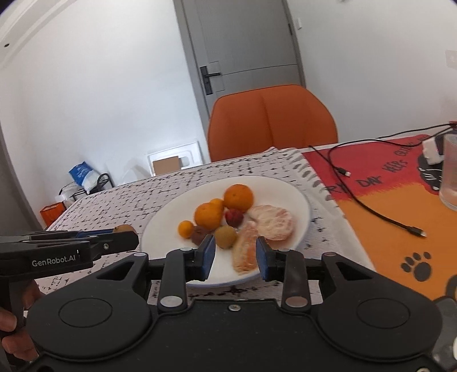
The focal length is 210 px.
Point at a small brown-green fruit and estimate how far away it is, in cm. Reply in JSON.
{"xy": [226, 236], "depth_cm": 24.5}
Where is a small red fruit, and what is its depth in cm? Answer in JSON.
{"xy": [234, 217], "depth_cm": 27.8}
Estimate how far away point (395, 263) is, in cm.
17.1
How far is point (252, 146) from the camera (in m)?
0.761
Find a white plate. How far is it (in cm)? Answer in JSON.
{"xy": [297, 200], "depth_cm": 25.1}
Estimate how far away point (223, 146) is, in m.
0.713
